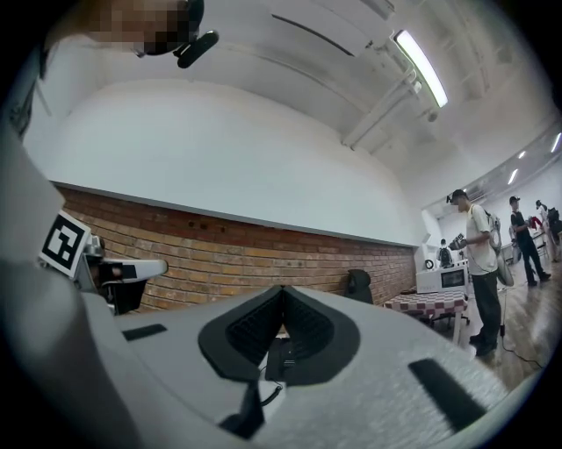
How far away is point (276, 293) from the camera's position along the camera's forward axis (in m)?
0.095

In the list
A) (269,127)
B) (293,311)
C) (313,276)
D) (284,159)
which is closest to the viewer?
(293,311)

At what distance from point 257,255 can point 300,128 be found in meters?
1.396

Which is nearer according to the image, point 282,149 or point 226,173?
point 226,173

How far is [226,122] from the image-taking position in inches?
35.69

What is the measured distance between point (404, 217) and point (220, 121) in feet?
8.935

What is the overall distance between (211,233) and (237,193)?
287 mm

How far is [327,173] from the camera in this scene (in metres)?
1.162

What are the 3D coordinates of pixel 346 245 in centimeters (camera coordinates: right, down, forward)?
(58.3, 21.1, 113.2)

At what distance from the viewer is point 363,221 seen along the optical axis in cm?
113.1

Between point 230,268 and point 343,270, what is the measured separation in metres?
0.883

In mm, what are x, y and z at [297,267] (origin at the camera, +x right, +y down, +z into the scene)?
(101, 314, 874)

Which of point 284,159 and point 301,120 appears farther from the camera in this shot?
point 301,120

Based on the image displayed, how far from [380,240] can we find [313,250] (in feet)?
2.655

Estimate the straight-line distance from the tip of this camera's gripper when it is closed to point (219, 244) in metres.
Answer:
0.728

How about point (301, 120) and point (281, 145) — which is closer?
point (281, 145)

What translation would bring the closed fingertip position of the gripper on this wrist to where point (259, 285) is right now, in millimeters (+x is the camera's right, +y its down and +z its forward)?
(-130, 325, 632)

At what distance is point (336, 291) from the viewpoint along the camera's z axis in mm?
924

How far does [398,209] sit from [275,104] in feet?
7.514

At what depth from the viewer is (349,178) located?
129.5cm

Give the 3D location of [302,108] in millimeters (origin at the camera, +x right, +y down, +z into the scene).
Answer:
(269, -1535, 1452)

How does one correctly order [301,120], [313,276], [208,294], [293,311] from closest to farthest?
[293,311] < [208,294] < [313,276] < [301,120]

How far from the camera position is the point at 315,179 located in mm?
1057

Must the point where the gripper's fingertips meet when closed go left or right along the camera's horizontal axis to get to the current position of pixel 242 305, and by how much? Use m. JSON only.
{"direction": "left", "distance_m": 0.018}

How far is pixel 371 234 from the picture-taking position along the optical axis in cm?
112.5

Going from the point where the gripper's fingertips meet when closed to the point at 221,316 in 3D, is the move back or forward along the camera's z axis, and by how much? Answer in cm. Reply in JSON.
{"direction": "back", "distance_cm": 4.7}

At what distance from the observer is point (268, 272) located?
78.9cm
